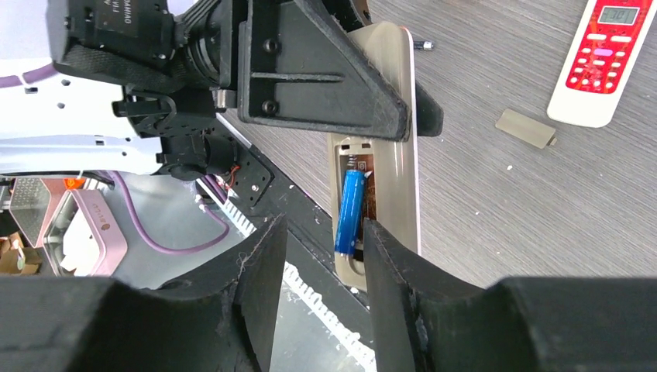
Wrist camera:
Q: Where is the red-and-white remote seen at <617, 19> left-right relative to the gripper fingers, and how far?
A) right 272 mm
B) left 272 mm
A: A
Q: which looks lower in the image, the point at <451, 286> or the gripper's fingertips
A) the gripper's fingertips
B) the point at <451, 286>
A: B
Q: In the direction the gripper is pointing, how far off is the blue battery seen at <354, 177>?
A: 26 mm
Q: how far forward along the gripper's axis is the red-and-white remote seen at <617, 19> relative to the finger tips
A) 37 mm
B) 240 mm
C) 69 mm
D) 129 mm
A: B
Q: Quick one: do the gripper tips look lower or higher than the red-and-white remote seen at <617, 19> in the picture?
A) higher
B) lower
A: B
